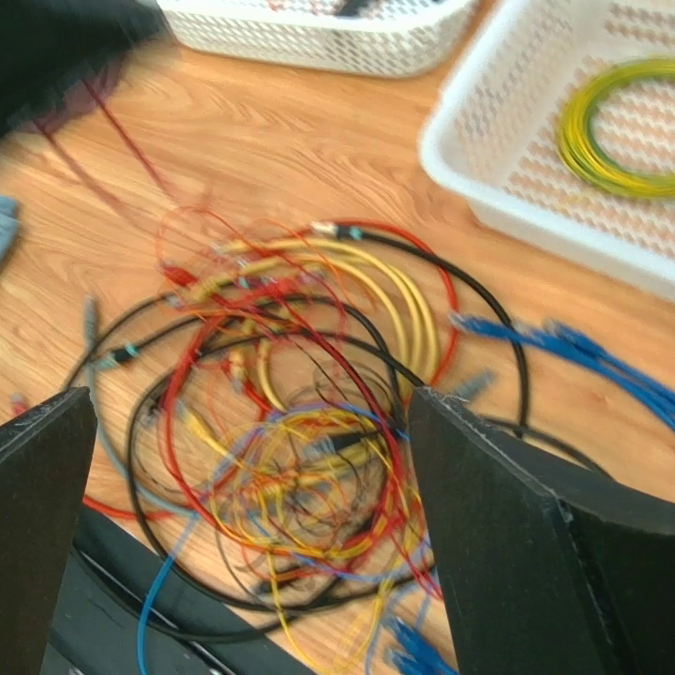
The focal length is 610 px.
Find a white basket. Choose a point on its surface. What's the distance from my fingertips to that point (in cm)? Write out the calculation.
Where the fingertips would meet: pixel (248, 405), depth ~ 14.9 cm
White basket: pixel (390, 43), depth ~ 50.0 cm
Forward = object depth - fingertip depth = 50.0 - 14.9 = 35.1 cm
Right of the fingertips ~ 11.7 cm
Down from the fingertips ~ -26.0 cm
Straight-line distance = sqrt(forward**2 + right**2 + down**2) = sqrt(35.1**2 + 11.7**2 + (-26.0)**2) = 45.2 cm
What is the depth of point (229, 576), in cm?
44.7
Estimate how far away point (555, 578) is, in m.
0.076
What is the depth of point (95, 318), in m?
0.561
